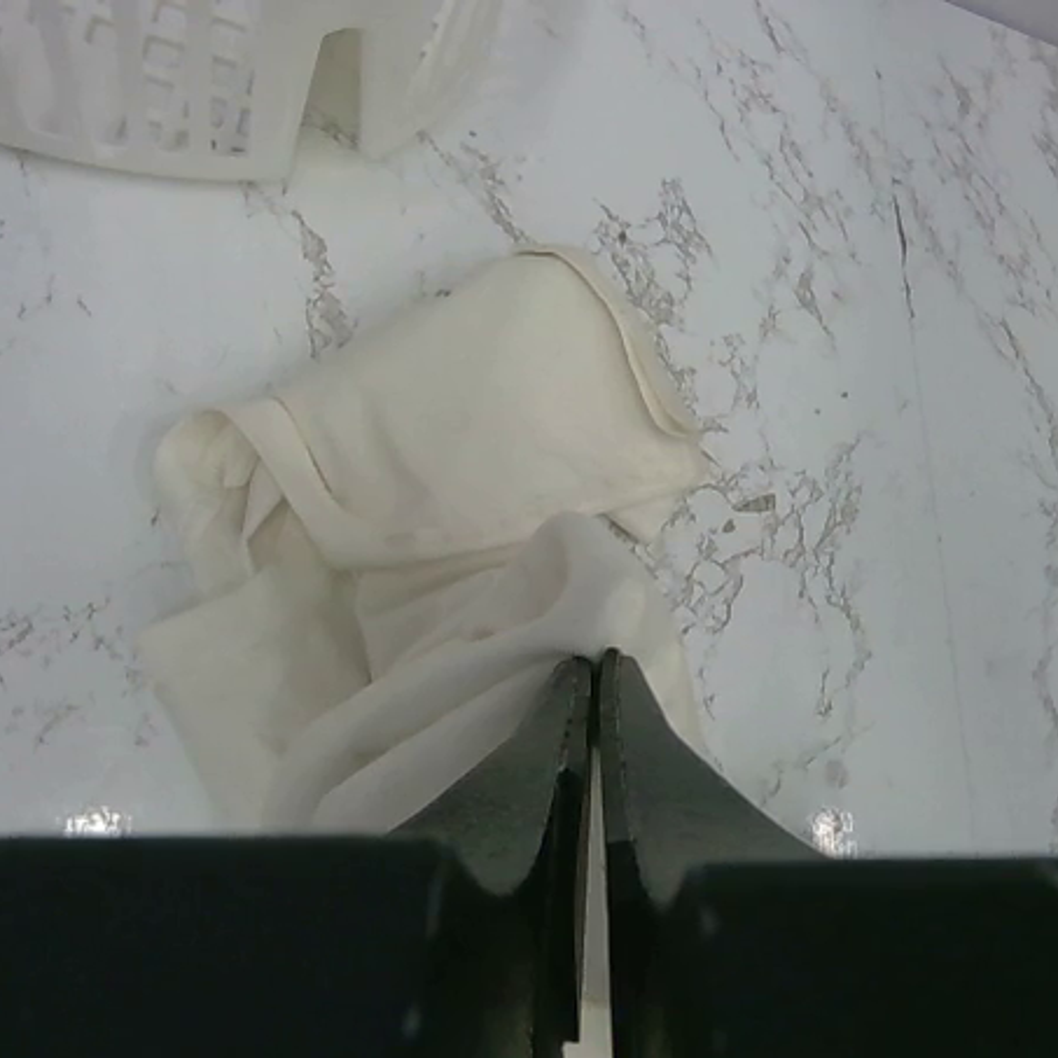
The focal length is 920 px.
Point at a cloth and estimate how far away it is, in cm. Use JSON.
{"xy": [400, 550], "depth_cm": 35.3}
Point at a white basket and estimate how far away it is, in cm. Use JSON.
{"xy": [162, 87], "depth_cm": 32.8}
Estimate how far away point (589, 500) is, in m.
0.41
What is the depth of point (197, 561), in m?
0.34
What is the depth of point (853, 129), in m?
0.56
